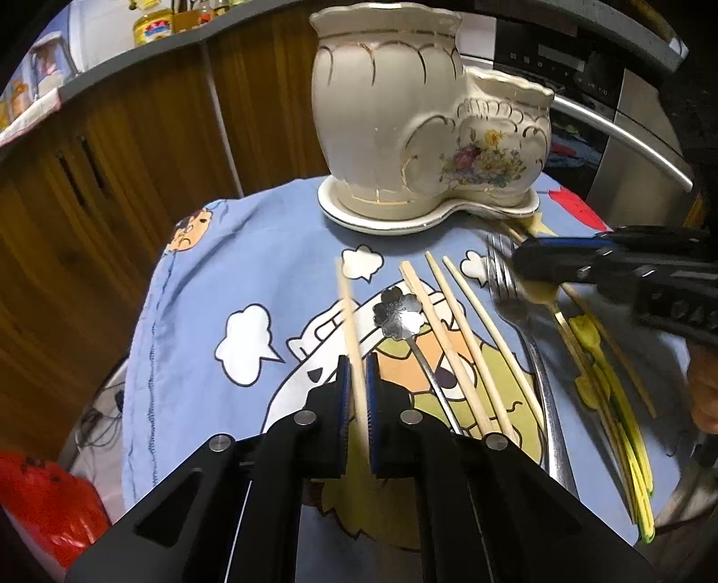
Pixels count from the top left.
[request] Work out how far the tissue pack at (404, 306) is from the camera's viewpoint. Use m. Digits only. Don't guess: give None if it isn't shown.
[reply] None
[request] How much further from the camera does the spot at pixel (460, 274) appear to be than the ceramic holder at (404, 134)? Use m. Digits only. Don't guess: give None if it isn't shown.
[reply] 0.050
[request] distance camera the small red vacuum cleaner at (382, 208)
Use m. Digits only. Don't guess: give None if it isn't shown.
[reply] None
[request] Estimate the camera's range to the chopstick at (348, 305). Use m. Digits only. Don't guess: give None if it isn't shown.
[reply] 0.157
